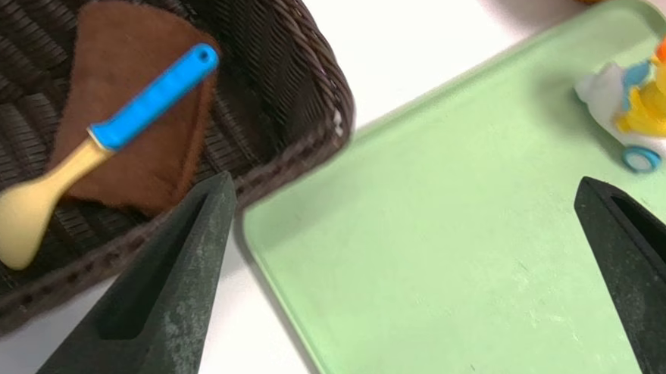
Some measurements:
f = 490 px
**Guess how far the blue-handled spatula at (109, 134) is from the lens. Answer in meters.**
I'd estimate 0.263 meters.

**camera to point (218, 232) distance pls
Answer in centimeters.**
It's roughly 11.3 centimeters from the lens.

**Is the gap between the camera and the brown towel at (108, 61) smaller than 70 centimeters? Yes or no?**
Yes

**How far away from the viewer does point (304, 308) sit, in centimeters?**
Depth: 33.0 centimeters.

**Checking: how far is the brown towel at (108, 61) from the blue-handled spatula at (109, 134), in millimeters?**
I'd say 55 millimeters.

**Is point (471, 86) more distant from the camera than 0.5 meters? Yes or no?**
No

